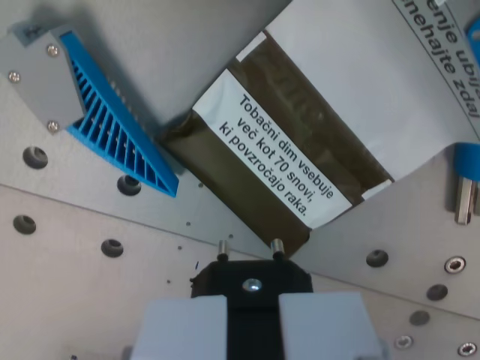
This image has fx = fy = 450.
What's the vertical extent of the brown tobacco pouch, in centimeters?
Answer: 1.5 cm
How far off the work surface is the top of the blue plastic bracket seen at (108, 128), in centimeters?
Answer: 3.3 cm
